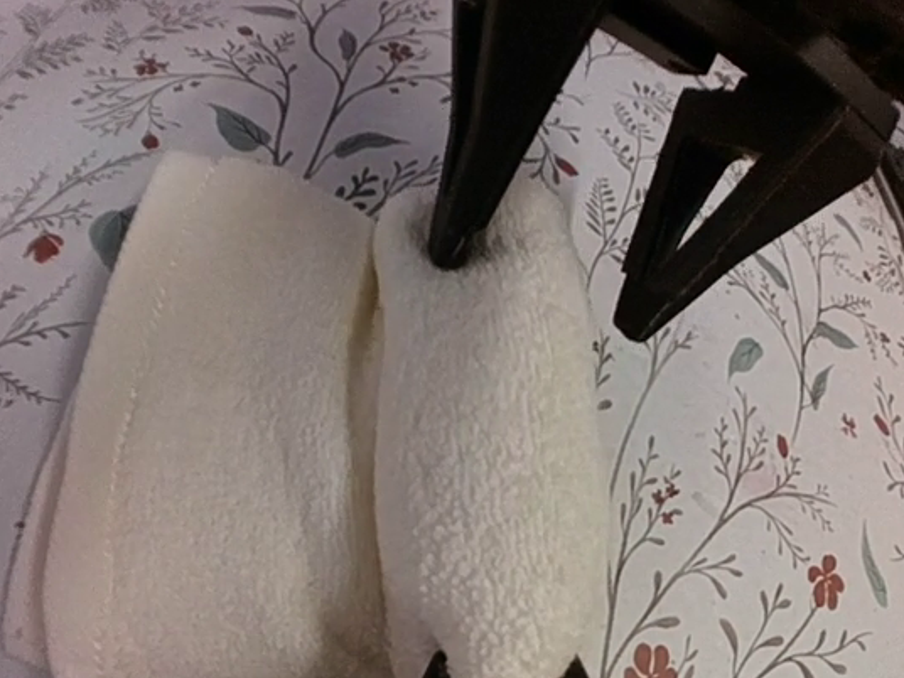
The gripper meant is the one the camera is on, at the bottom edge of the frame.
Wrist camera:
Distance, please: fingertips to the cream-white towel at (199, 521). Approximately 6.4 cm.
